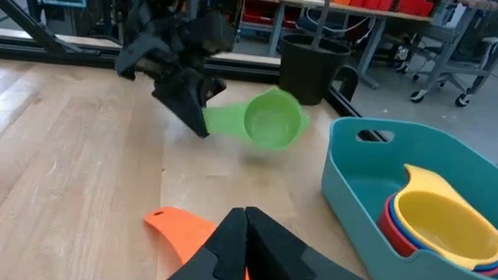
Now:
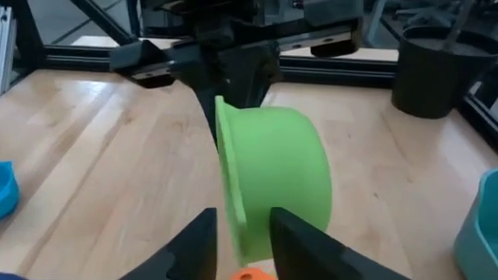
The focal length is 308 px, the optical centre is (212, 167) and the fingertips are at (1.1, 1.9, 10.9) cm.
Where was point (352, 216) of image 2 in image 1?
[248, 170]
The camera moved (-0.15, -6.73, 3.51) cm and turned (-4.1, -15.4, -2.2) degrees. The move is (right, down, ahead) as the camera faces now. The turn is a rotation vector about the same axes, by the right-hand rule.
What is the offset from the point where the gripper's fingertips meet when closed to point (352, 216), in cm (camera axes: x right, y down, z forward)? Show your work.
In image 1: (248, 170)
Lens distortion: small
Corrected for the turn = (248, 170) rotated by (4.1, 15.4, 2.2) degrees = (337, 150)
Shift in y = 150 − 216 = -66 px
Pixels from centre = 150 − 167 = -17 px
Depth = (focal length × move down − pixels from centre × move ahead) / shift = (308 × (-6.73) − (-17) × 3.51) / (-66) = (-2072.84 − (-59.67)) / (-66) = -2013.17 / (-66) = 30.5 cm
Right of the camera = (x − centre x) × depth / focal length = (352 − 212) × 30.5 / 308 = 13.9 cm
Down from the camera = (y − centre y) × depth / focal length = (216 − 167) × 30.5 / 308 = 4.9 cm
From the fingertips = (right, down, depth) − fingertips = (13.9, 4.9, 30.5) − (1.1, 1.9, 10.9) = (12.8, 3.0, 19.6) cm
Between the fingers? no
